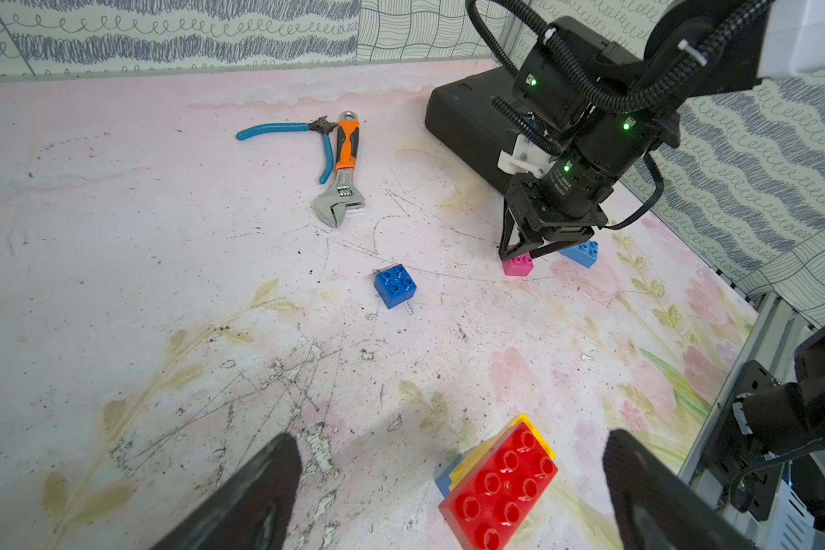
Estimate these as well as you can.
> When listing objects in order starting from the image's right edge, does the orange-handled wrench at pixel x=347, y=141 come after or before the gripper?
after
> When the gripper slides sideways to push the orange-handled wrench at pixel x=347, y=141, which side of the gripper trails, left or right, from the camera's view?
right
> If the gripper ignored the item closer to the image's top edge, which of the dark blue square brick at pixel x=394, y=282 or the orange-handled wrench at pixel x=347, y=141 would it pick?
the dark blue square brick
